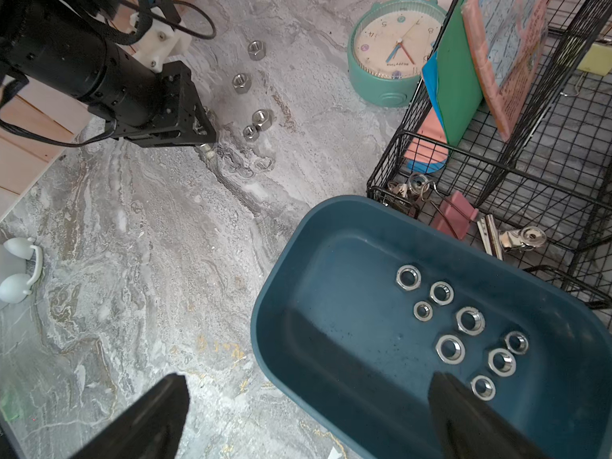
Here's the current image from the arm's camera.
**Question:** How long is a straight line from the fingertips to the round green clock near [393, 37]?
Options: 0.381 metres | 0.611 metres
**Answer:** 0.381 metres

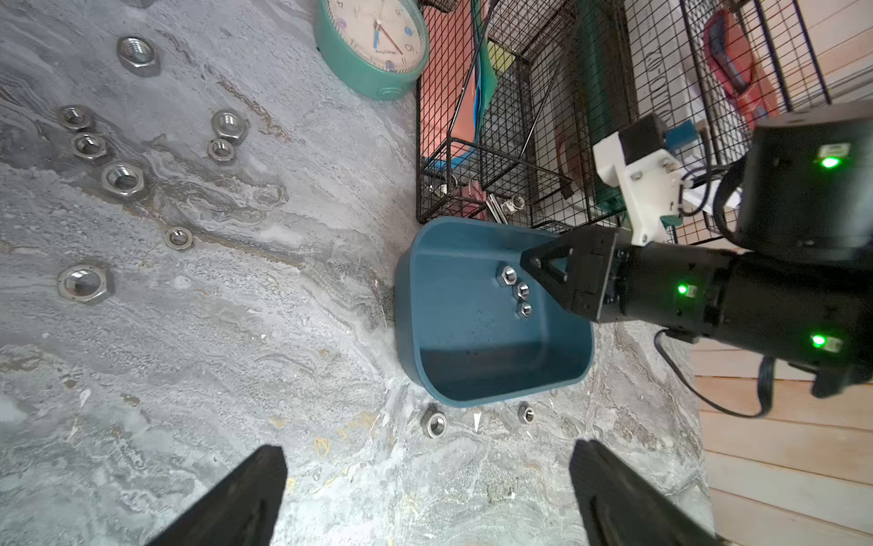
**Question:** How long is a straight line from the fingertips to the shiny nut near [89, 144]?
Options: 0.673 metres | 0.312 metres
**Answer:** 0.312 metres

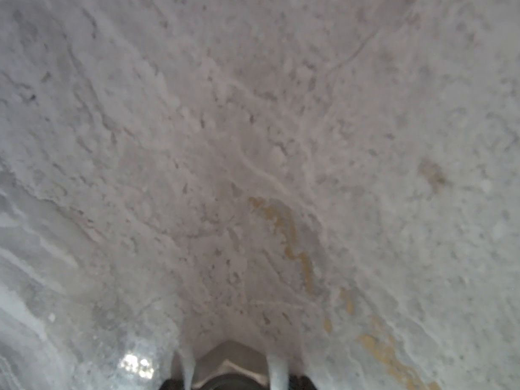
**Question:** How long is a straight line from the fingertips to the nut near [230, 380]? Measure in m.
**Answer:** 0.010 metres

